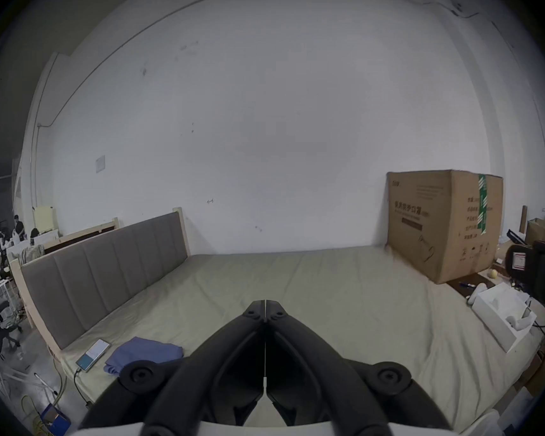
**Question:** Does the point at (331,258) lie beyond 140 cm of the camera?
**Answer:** No

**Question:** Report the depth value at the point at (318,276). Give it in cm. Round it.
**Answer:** I'd estimate 84 cm.

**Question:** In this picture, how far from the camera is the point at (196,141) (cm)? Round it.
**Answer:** Around 120 cm.

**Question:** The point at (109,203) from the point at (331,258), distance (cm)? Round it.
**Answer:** Best guess: 218 cm.

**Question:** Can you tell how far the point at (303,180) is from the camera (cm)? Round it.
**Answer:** Close to 117 cm.

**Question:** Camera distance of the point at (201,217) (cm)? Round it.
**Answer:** I'd estimate 130 cm.

